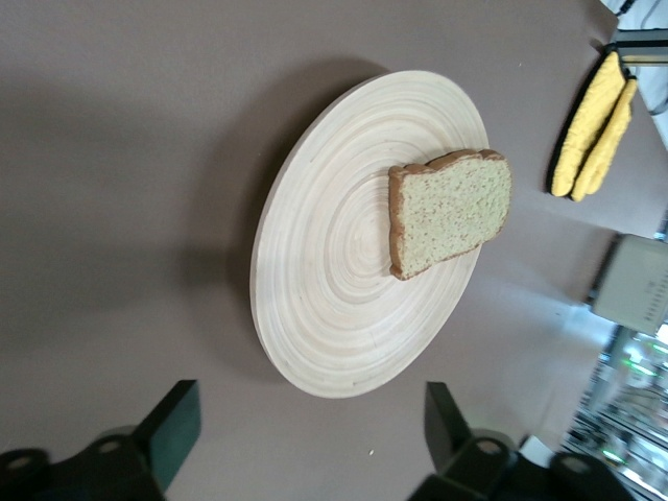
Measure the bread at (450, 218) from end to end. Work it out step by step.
Actual span ≈ 11.0 cm
Endpoints: (450, 153), (450, 258)
Span in pixels = 258 − 153 = 105 px
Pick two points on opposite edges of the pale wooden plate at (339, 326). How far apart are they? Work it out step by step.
Actual span ≈ 28.5 cm
Endpoints: (304, 391), (436, 74)
Span in pixels = √((436 − 304)² + (391 − 74)²) = 343 px
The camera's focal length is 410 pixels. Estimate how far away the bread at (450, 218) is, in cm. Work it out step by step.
Distance from the camera = focal length × actual span ÷ span in pixels = 410 × 11.0 ÷ 105 = 43.0 cm
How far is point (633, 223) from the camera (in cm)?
123.5
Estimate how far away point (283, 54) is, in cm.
28.0
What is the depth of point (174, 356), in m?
0.30
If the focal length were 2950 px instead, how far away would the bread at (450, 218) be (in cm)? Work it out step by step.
Distance from the camera = focal length × actual span ÷ span in pixels = 2950 × 11.0 ÷ 105 = 309.0 cm
